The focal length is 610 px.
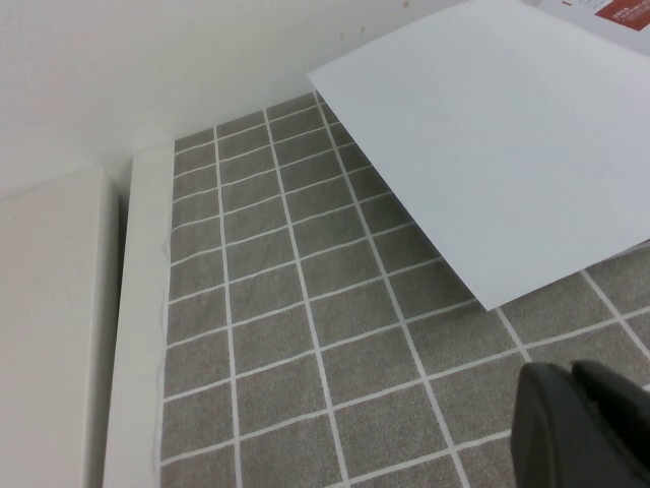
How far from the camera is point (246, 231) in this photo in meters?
0.462

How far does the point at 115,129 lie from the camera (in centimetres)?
59.0

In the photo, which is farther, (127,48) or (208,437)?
(127,48)

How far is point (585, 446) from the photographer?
81 millimetres

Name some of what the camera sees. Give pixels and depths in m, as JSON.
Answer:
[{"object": "white ledge", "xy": [61, 305], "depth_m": 0.466}, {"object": "white page", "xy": [507, 153], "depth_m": 0.381}]

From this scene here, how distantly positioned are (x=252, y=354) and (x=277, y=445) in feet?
0.219

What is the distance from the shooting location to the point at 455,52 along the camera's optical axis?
0.497 m

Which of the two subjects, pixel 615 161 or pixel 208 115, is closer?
pixel 615 161

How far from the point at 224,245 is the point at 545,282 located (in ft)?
0.776

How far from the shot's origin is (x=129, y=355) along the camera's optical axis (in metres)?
0.401

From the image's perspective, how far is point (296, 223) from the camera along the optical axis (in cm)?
45.1

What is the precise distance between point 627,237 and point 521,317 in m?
0.065

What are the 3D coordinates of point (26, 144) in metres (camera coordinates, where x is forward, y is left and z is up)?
(0.583, 0.277, 0.102)

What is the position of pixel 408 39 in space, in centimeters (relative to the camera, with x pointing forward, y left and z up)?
(54.3, -7.7, 18.8)

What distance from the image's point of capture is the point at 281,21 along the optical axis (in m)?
0.549

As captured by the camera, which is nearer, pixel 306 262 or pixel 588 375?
pixel 588 375

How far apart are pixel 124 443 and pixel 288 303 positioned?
0.408ft

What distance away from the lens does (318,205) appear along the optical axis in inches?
18.08
